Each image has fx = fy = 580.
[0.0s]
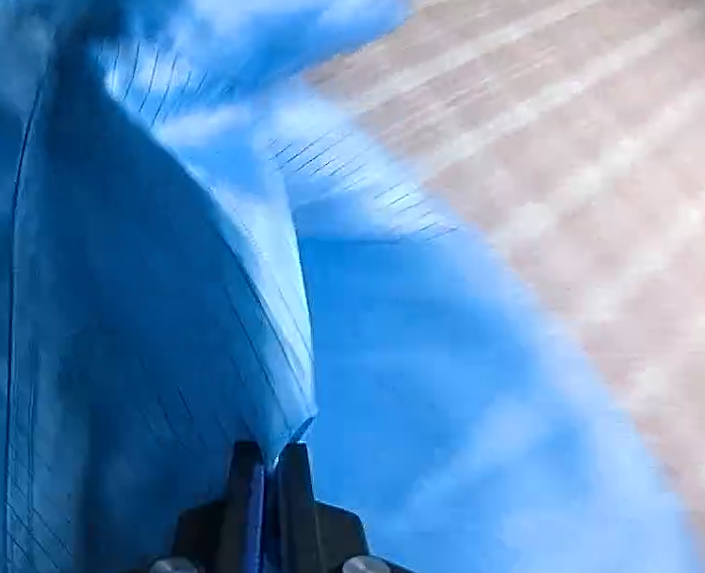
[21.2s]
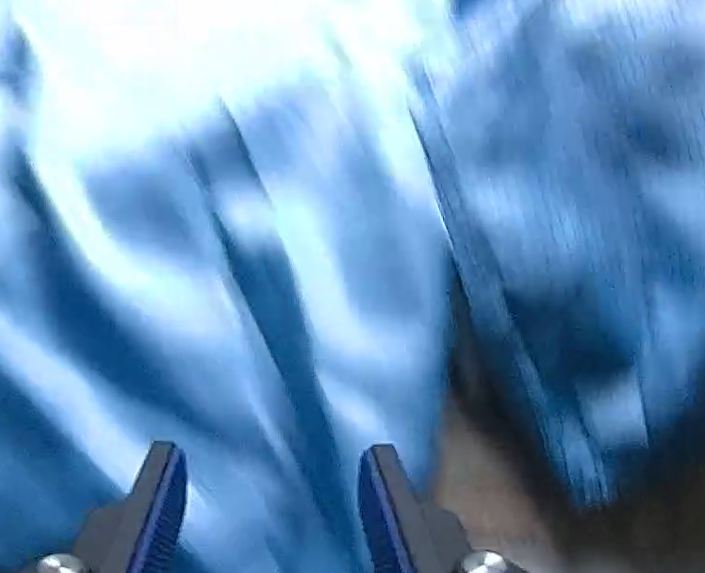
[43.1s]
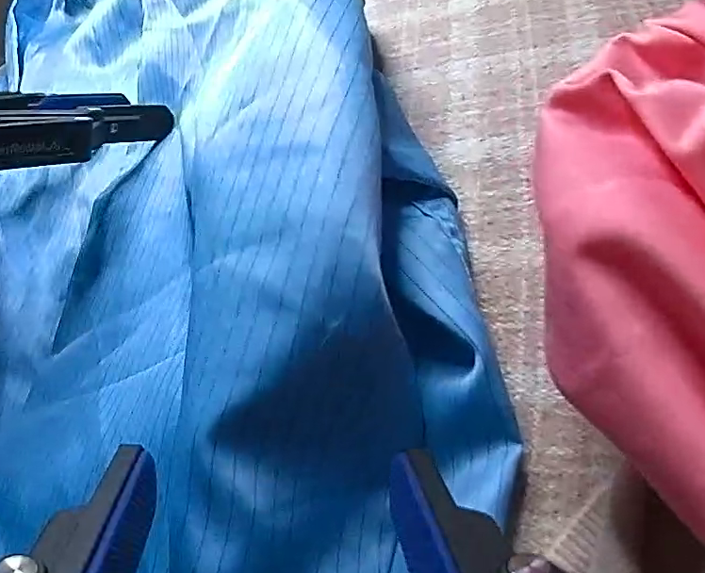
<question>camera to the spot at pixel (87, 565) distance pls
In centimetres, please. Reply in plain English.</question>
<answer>7.1 centimetres from the camera.</answer>
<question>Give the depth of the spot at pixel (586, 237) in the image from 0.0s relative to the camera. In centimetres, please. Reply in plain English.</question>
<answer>Close to 27.5 centimetres.</answer>
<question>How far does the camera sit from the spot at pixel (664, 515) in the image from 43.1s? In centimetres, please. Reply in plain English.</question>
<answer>Roughly 11.8 centimetres from the viewpoint.</answer>
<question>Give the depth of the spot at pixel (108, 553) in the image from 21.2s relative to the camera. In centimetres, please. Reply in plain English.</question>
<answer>About 7.7 centimetres from the camera.</answer>
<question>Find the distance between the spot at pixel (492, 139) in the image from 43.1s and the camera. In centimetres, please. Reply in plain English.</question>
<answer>Maybe 18.4 centimetres.</answer>
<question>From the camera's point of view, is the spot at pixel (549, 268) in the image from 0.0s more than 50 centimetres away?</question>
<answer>No</answer>
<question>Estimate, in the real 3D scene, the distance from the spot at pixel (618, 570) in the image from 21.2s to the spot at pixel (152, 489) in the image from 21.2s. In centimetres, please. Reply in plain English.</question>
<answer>Close to 19.5 centimetres.</answer>
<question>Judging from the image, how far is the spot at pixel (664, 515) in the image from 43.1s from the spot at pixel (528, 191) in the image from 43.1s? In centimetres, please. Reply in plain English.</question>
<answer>~10.0 centimetres</answer>
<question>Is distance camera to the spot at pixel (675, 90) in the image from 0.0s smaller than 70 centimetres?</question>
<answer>Yes</answer>
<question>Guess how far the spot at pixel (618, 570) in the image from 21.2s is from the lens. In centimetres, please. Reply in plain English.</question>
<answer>The spot at pixel (618, 570) in the image from 21.2s sits about 19.9 centimetres away.</answer>
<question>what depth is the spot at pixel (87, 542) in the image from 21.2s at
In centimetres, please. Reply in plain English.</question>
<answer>It's about 8.0 centimetres away.</answer>
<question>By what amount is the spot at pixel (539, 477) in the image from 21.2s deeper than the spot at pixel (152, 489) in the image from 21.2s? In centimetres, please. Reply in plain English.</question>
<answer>11.7 centimetres, approximately.</answer>
